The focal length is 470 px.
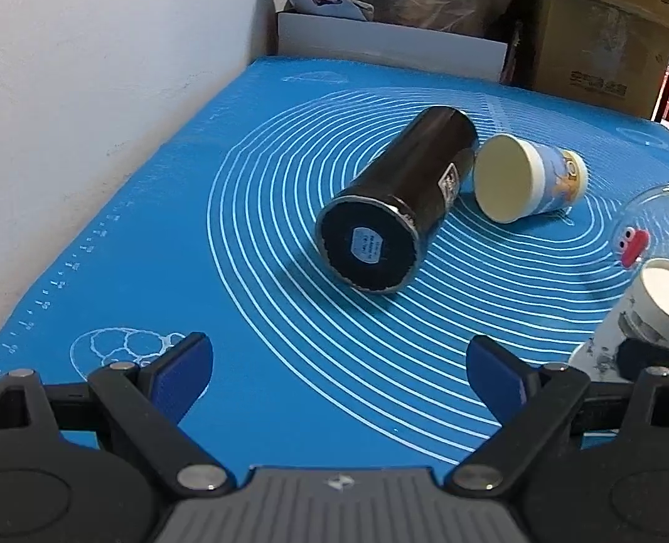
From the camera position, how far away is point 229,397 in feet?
0.74

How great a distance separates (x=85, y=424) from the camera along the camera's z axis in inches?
3.54

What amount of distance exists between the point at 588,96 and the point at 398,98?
37.9 centimetres

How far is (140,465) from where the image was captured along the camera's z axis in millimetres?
69

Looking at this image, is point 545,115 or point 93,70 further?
point 545,115

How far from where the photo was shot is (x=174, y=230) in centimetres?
32.2

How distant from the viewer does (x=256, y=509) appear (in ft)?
0.18

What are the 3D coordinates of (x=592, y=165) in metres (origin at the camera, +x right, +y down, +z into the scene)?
(0.288, -0.113, 0.455)

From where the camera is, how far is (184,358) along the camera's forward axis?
0.12 m

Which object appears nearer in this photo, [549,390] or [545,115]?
[549,390]

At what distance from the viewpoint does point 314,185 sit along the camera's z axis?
0.38 m

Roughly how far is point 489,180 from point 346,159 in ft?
0.44

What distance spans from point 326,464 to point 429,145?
0.22 metres

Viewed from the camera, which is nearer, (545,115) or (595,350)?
(595,350)

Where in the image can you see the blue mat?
(278, 341)

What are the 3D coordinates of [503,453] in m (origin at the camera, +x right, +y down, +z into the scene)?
(0.026, 0.029, 0.067)

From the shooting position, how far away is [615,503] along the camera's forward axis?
0.164ft

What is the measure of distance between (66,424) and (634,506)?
0.11m
